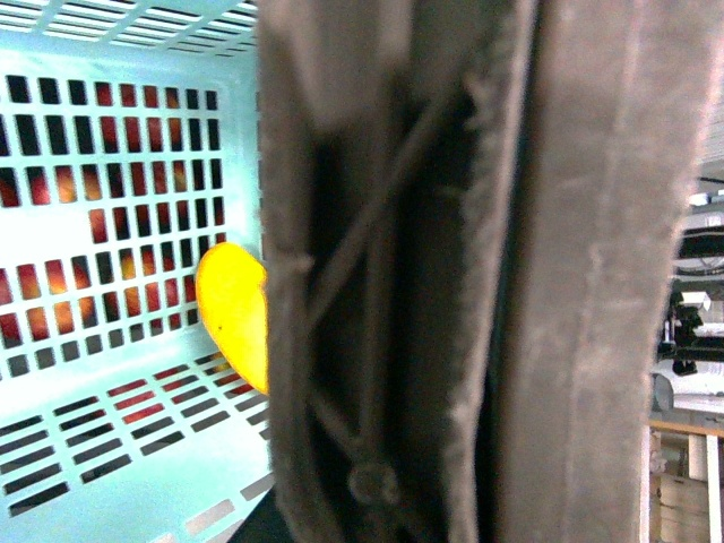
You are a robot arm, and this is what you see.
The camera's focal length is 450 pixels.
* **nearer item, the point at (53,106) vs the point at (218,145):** the point at (53,106)
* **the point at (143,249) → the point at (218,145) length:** 90 mm
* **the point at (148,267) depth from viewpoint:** 309 mm
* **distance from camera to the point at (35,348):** 278 mm
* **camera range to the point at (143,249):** 304 mm
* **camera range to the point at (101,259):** 291 mm
